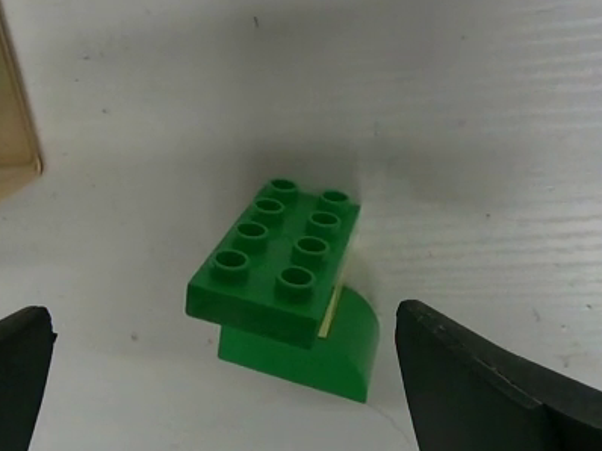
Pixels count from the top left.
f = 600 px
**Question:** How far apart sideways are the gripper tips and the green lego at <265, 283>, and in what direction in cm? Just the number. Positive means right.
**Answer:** 1.0

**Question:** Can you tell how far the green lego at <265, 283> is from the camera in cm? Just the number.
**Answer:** 14.1

